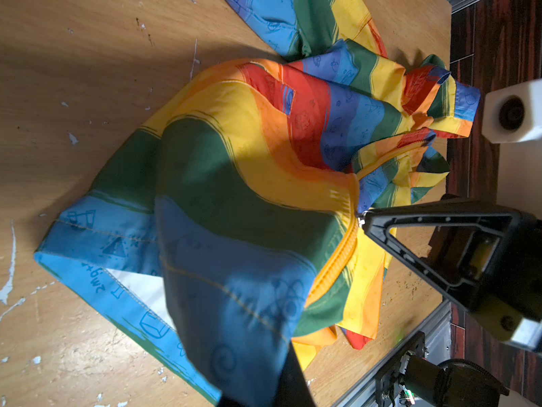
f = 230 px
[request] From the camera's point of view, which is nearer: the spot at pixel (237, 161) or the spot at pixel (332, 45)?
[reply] spot at pixel (237, 161)
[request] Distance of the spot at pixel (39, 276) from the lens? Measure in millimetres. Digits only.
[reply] 142
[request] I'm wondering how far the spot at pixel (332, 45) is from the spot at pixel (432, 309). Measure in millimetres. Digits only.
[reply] 622
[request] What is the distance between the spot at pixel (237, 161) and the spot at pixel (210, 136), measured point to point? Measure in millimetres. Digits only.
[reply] 21
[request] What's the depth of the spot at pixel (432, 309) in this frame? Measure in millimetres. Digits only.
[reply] 583
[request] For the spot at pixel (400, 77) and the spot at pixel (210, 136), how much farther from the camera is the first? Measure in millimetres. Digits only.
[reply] 220
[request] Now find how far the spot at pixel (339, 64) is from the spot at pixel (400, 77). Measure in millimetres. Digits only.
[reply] 158
